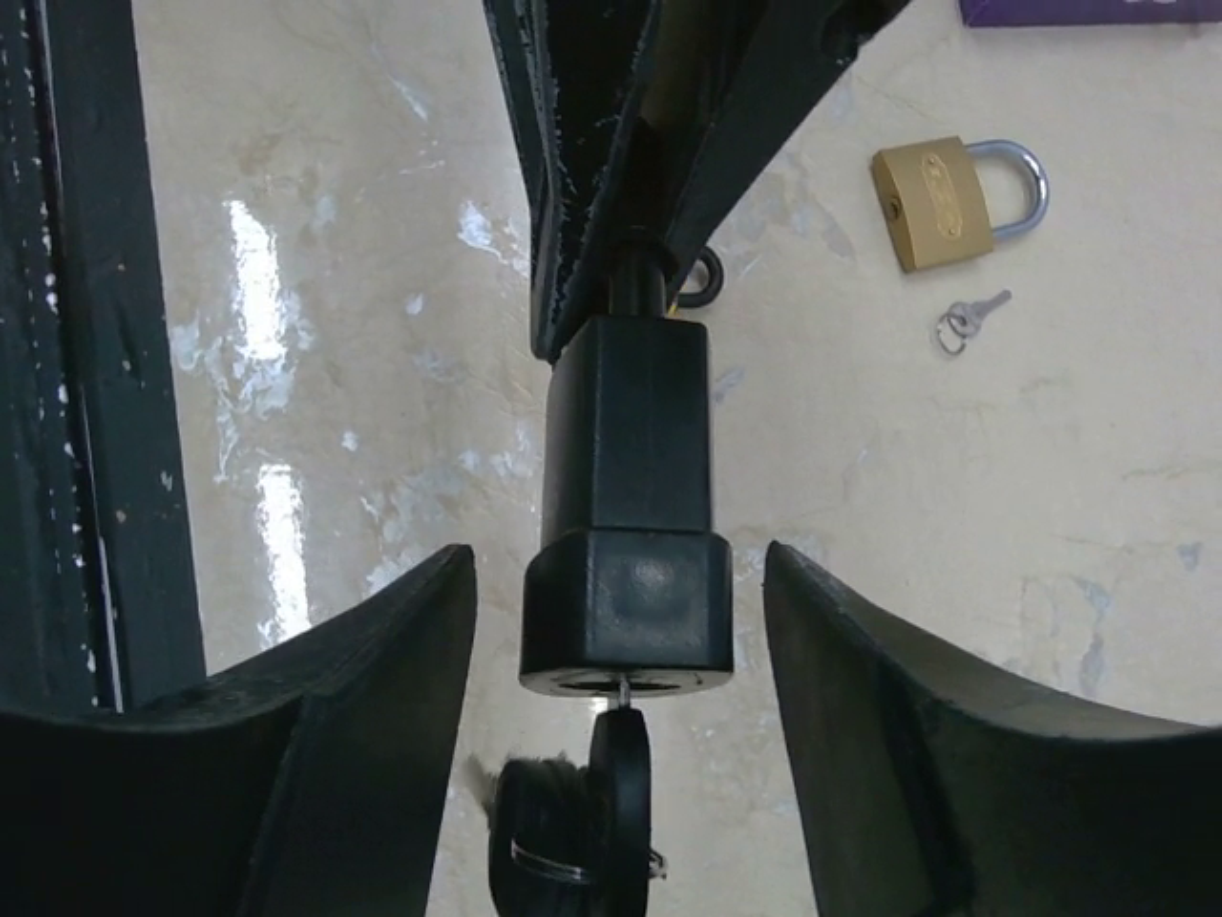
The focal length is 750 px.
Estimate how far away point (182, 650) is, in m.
0.322
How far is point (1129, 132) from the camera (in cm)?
44.5
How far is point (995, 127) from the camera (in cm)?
42.7
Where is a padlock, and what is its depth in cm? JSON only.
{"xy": [930, 195], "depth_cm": 39.5}
